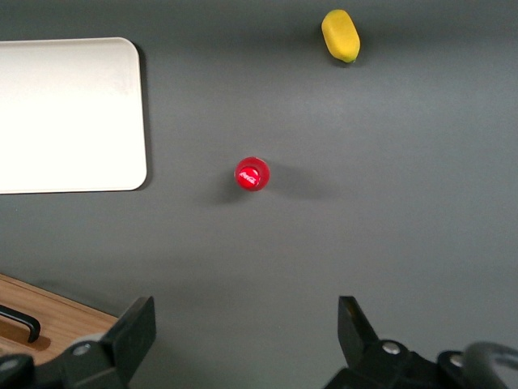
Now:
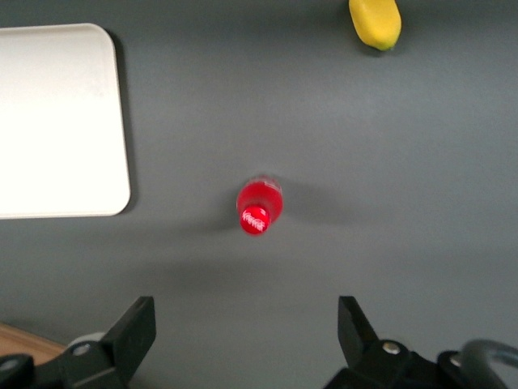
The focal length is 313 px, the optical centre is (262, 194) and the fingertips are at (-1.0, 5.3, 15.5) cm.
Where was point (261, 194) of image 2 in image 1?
[253, 165]
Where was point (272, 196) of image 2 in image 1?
[261, 167]
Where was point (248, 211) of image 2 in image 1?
[244, 171]
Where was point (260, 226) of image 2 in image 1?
[252, 180]
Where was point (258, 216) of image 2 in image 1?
[251, 175]
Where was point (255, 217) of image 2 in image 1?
[249, 175]
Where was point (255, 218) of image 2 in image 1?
[249, 176]
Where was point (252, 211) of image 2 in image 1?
[247, 171]
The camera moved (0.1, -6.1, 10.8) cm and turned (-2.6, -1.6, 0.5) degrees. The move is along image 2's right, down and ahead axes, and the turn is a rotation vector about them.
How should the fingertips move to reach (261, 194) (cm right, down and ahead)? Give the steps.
In image 1: (253, 165)
Lens distortion: small
Corrected for the turn = (253, 165) rotated by (2.6, 1.6, -0.5) degrees = (261, 151)
Disparity in y = 151 − 194 = -43 px
Pixels from centre = 151 − 194 = -43 px
Depth = (focal length × move down − pixels from centre × move ahead) / disparity = (313 × (-6.1) − (-43) × 10.8) / (-43) = (-1909.3 − (-464.4)) / (-43) = -1444.9 / (-43) = 33.6 cm
Right of the camera = (x − centre x) × depth / focal length = (261 − 262) × 33.6 / 313 = -0.1 cm
Down from the camera = (y − centre y) × depth / focal length = (194 − 194) × 33.6 / 313 = 0.0 cm
From the fingertips = (right, down, depth) − fingertips = (-0.1, 0.0, 33.6) − (-1.0, 5.3, 15.5) = (0.9, -5.3, 18.1) cm
Between the fingers? no
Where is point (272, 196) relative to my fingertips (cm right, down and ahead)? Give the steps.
In image 1: (261, 167)
Lens distortion: small
Corrected for the turn = (261, 167) rotated by (2.6, 1.6, -0.5) degrees = (269, 153)
Disparity in y = 153 − 196 = -43 px
Pixels from centre = 153 − 194 = -41 px
Depth = (focal length × move down − pixels from centre × move ahead) / disparity = (313 × (-6.1) − (-41) × 10.8) / (-43) = (-1909.3 − (-442.8)) / (-43) = -1466.5 / (-43) = 34.1 cm
Right of the camera = (x − centre x) × depth / focal length = (272 − 262) × 34.1 / 313 = 1.1 cm
Down from the camera = (y − centre y) × depth / focal length = (196 − 194) × 34.1 / 313 = 0.2 cm
From the fingertips = (right, down, depth) − fingertips = (1.1, 0.2, 34.1) − (-1.0, 5.3, 15.5) = (2.1, -5.1, 18.6) cm
Between the fingers? no
